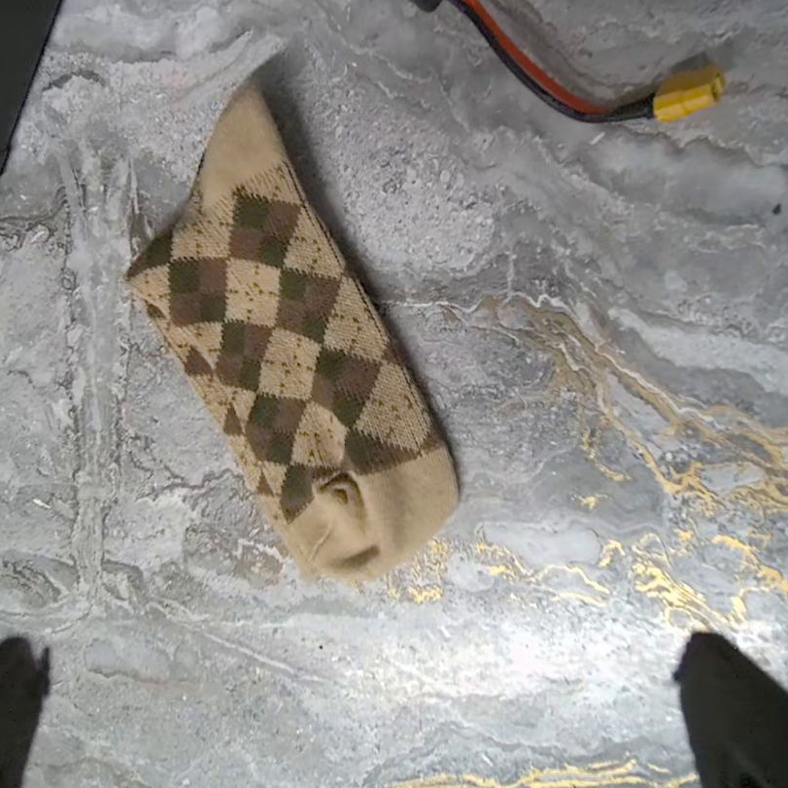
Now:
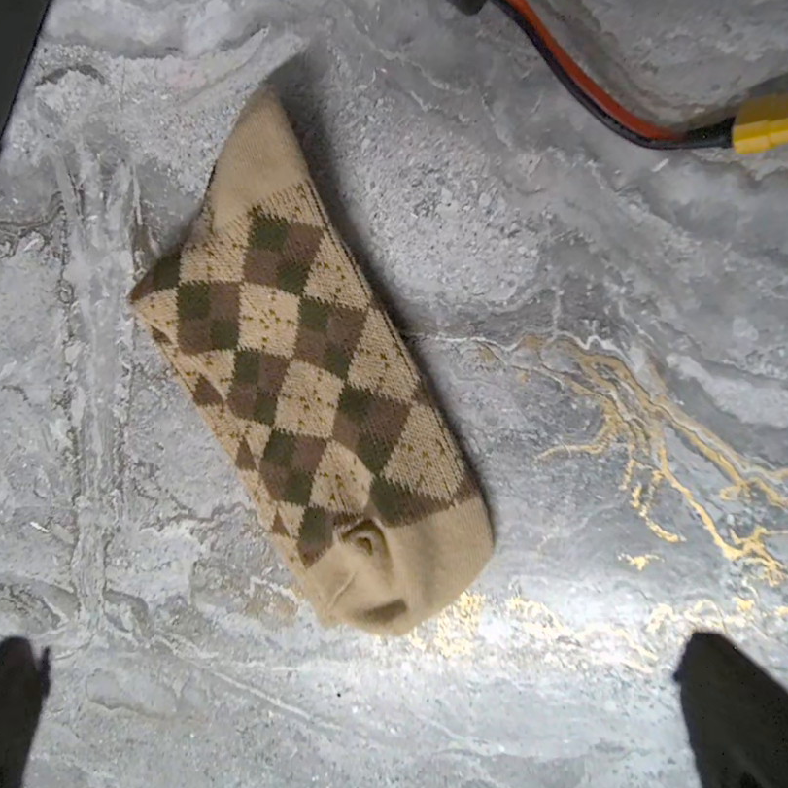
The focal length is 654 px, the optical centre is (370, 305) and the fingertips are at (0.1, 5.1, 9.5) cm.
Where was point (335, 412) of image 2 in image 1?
[313, 374]
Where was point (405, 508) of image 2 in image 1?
[376, 457]
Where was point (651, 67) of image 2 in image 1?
[586, 52]
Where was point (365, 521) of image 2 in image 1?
[341, 473]
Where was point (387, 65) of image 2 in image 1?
[357, 60]
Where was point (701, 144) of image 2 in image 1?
[628, 116]
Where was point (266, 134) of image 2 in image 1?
[249, 121]
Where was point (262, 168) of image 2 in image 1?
[245, 152]
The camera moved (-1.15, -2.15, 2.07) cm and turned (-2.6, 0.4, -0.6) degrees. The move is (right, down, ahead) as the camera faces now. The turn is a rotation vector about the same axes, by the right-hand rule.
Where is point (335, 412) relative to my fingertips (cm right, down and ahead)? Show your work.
Same point in image 1: (313, 374)
Lens distortion: small
Corrected for the turn = (313, 374) rotated by (2.6, -0.4, 0.6) degrees = (308, 344)
Disparity in y = 344 - 412 = -68 px
Pixels from centre = 344 - 305 = 39 px
Depth = (focal length * move down - pixels from centre * move ahead) / disparity = (654 * (-2.15) - 39 * 2.07) / (-68) = (-1406.1 - 80.73) / (-68) = -1486.83 / (-68) = 21.9 cm
Right of the camera: about -1.2 cm
Down from the camera: about 3.3 cm
Offset = (right, down, depth) - fingertips = (-1.2, 3.3, 21.9) - (0.1, 5.1, 9.5) = (-1.3, -1.8, 12.4) cm
Would closing now pinch that exact spot? no
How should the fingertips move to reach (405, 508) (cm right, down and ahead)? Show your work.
Same point in image 1: (376, 457)
Lens distortion: small
Corrected for the turn = (376, 457) rotated by (2.6, -0.4, 0.6) degrees = (370, 426)
Disparity in y = 426 - 508 = -82 px
Pixels from centre = 426 - 305 = 121 px
Depth = (focal length * move down - pixels from centre * move ahead) / disparity = (654 * (-2.15) - 121 * 2.07) / (-82) = (-1406.1 - 250.47) / (-82) = -1656.57 / (-82) = 20.2 cm
Right of the camera: about 1.1 cm
Down from the camera: about 5.9 cm
Offset = (right, down, depth) - fingertips = (1.1, 5.9, 20.2) - (0.1, 5.1, 9.5) = (1.0, 0.8, 10.7) cm
Would closing now pinch that exact spot? no
